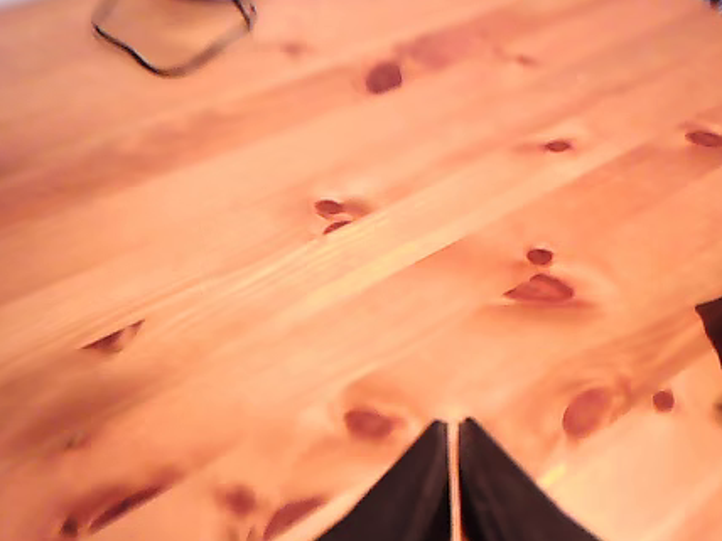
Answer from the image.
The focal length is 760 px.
Operator: Given pixel (x=156, y=133) and pixel (x=237, y=432), return the one farther from the camera.
A) pixel (x=237, y=432) B) pixel (x=156, y=133)
Robot: B)
Operator: If you measured from the camera, would pixel (x=633, y=100) or pixel (x=388, y=218) be closer?
A) pixel (x=633, y=100) B) pixel (x=388, y=218)
Robot: B)
Operator: Hey, which is nearer the camera, pixel (x=694, y=140) or pixel (x=604, y=41)?
A) pixel (x=604, y=41) B) pixel (x=694, y=140)
Robot: B)
Operator: How far does pixel (x=619, y=219) lie from the point of view of this shot?
A) 9.7 cm B) 27.8 cm C) 47.1 cm D) 16.5 cm
Robot: C)
Operator: how far is it pixel (x=619, y=219) to pixel (x=156, y=133)
A) 30.4 cm B) 14.1 cm
Robot: A)
